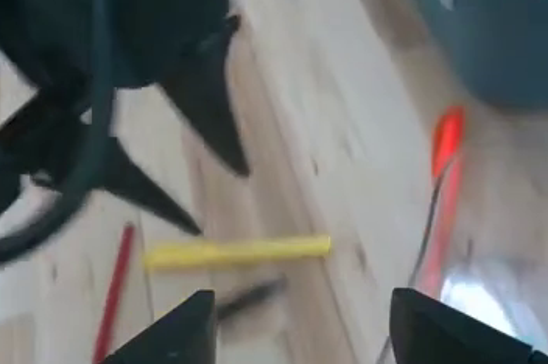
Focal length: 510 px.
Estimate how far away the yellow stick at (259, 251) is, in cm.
36.9
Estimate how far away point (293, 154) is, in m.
0.373
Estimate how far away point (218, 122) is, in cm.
23.8
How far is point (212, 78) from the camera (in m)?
0.225
